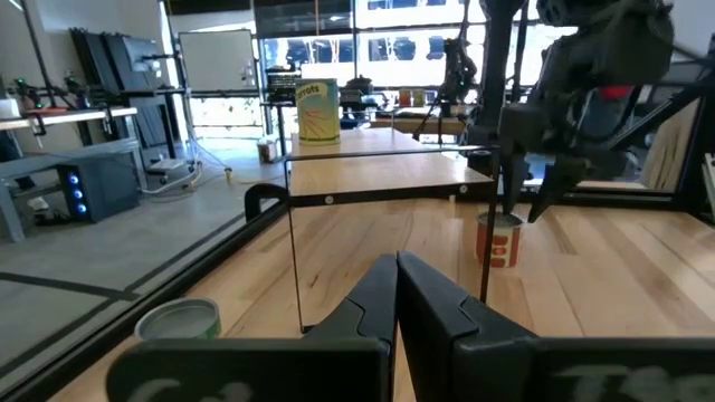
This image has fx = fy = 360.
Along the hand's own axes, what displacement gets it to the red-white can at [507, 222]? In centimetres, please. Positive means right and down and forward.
+17.9, +12.7, +33.8
